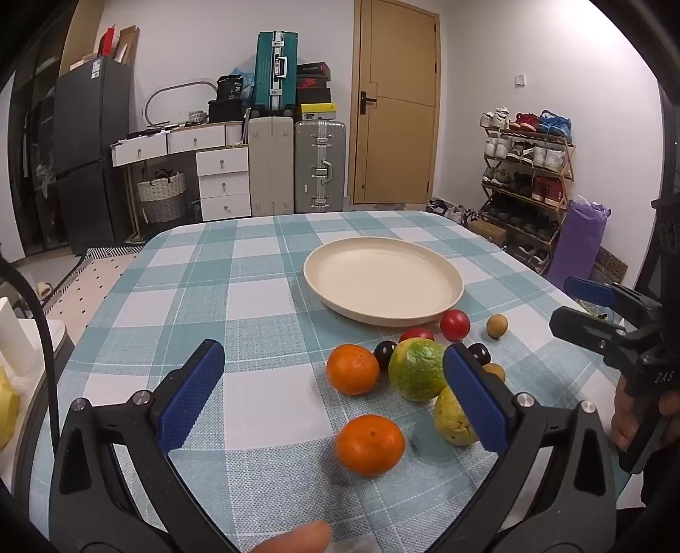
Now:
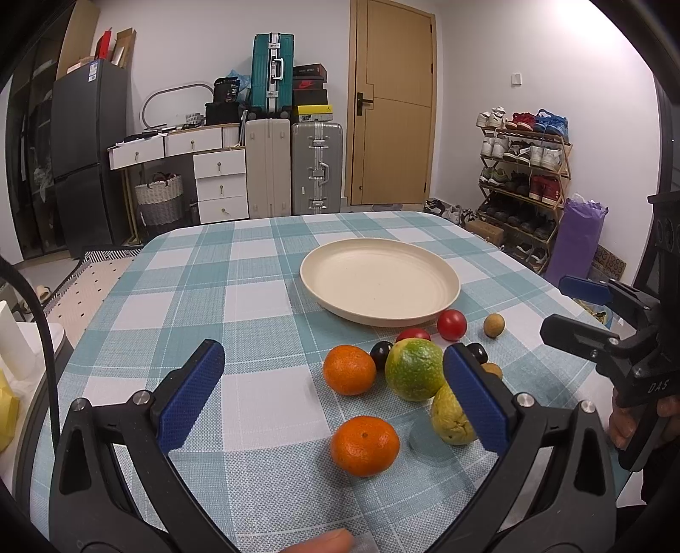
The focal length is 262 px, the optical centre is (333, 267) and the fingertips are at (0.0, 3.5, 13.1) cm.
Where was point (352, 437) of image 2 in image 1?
[361, 435]
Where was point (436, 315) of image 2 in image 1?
[440, 315]
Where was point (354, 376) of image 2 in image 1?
[357, 376]
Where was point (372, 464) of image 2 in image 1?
[379, 463]
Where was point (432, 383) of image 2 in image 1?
[436, 384]
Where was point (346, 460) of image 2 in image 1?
[353, 458]
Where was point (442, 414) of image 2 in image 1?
[445, 414]
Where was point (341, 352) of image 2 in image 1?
[345, 351]
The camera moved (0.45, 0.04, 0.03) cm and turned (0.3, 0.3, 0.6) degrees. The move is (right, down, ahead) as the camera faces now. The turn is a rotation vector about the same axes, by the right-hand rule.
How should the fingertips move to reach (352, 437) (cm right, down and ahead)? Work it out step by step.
In image 1: (361, 435)
Lens distortion: too large to triangulate
Estimated depth ≈ 12.7 cm
Right of the camera ≈ 1.1 cm
Down from the camera ≈ 9.7 cm
Offset = (right, down, depth) − fingertips = (1.1, 9.7, 12.7) − (0.0, 3.5, 13.1) = (1.1, 6.2, -0.4) cm
Between the fingers? no
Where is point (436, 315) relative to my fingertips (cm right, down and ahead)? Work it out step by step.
In image 1: (440, 315)
Lens distortion: small
With the camera's turn undone = (440, 315) rotated by (-0.3, -0.3, -0.6) degrees = (439, 315)
Parallax in x = 439 − 436 = 3 px, too small to triangulate
Estimated depth ≈ 24.6 cm
Right of the camera ≈ 10.4 cm
Down from the camera ≈ 4.8 cm
Offset = (right, down, depth) − fingertips = (10.4, 4.8, 24.6) − (0.0, 3.5, 13.1) = (10.4, 1.3, 11.5) cm
Between the fingers? no
